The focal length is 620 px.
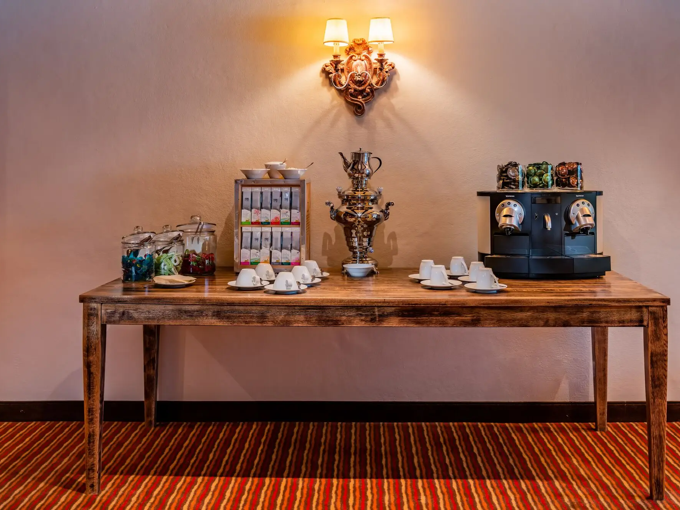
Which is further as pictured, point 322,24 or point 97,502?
point 322,24

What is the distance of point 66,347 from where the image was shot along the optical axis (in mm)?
2780

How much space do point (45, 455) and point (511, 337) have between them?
196 centimetres

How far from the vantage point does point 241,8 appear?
2.63 meters

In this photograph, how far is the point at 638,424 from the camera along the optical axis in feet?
8.77

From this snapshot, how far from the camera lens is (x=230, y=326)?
8.64ft

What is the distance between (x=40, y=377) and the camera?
2786 millimetres

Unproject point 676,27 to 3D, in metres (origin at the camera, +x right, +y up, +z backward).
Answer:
(1.40, 0.95, -2.55)

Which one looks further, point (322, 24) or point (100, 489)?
point (322, 24)

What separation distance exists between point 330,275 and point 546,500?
3.63ft

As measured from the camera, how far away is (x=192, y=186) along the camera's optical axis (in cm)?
270

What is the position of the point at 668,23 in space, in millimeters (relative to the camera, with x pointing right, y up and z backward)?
(1368, 963, -2552)

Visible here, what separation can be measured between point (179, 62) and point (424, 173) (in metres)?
1.15

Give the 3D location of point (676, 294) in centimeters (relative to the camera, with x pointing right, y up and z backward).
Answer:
(146, -17, -266)

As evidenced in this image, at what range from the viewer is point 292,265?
7.92 feet

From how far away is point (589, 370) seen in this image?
270 cm

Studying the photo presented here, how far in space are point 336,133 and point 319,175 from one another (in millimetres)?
192

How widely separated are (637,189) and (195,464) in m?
2.12

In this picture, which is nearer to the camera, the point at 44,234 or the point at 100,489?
the point at 100,489

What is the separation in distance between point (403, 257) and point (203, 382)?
3.44 feet

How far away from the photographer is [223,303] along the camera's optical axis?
77.8 inches
